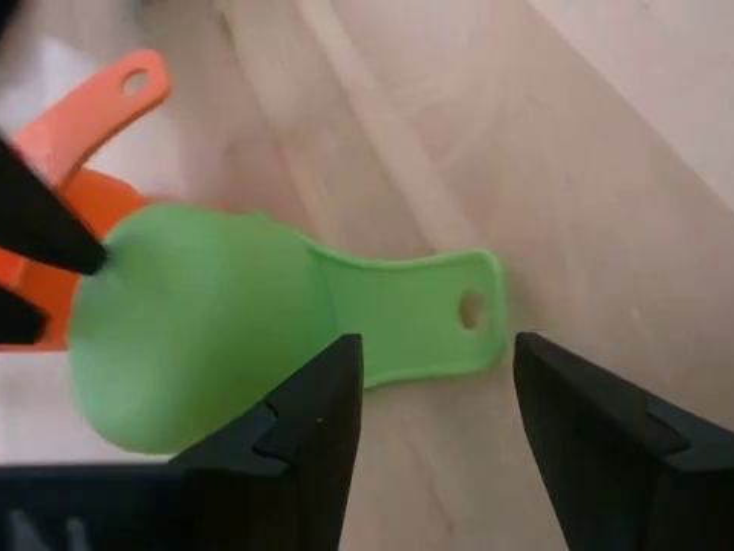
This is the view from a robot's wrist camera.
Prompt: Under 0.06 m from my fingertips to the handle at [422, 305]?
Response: Yes

